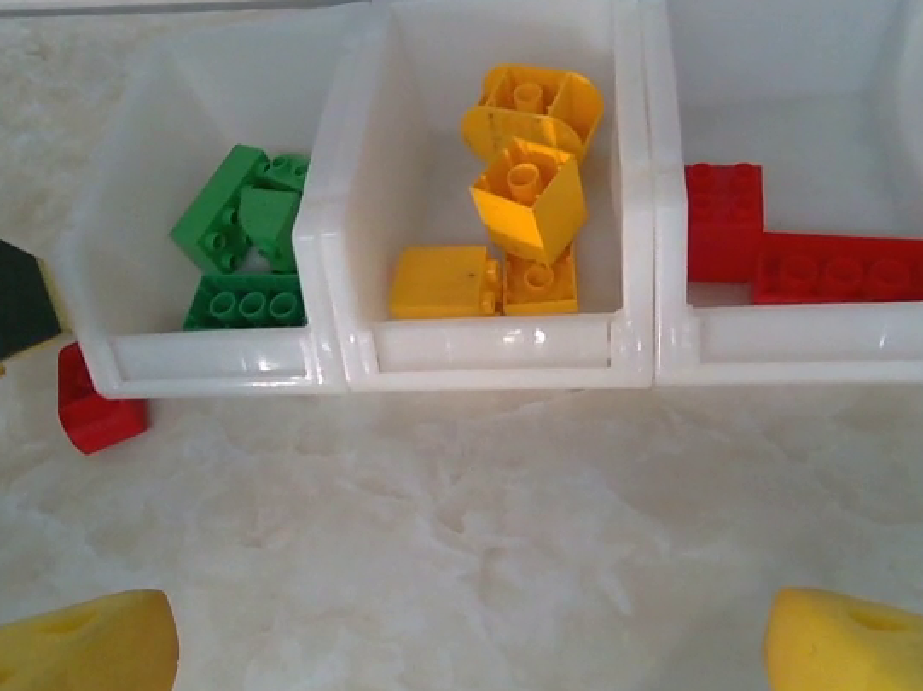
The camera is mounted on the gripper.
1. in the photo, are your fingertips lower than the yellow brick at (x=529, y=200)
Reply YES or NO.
YES
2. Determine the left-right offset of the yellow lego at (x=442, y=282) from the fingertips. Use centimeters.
left 1.0 centimeters
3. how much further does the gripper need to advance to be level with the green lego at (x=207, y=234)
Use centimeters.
around 25.9 centimeters
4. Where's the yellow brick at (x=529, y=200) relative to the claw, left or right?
right
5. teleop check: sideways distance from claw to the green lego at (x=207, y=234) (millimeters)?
left 128 millimeters
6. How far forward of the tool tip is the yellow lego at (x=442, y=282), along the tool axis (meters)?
around 0.201 meters
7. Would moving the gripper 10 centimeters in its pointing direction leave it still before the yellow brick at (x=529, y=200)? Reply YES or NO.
YES
